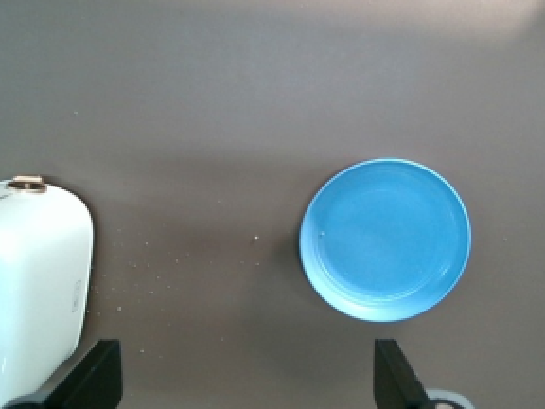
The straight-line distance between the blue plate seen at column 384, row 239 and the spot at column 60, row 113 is 41.2 centimeters.
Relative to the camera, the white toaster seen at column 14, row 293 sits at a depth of 38.0 centimeters.
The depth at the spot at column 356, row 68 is 48.2 centimeters.
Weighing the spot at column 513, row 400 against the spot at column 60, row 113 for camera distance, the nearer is the spot at column 60, row 113.
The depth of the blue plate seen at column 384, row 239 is 51.9 centimeters.
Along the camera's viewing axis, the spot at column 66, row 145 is 50.6 centimeters out.
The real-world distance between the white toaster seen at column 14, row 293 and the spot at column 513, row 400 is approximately 60.8 centimeters.
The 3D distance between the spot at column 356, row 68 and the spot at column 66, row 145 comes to 35.3 centimeters.
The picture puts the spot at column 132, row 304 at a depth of 55.0 centimeters.
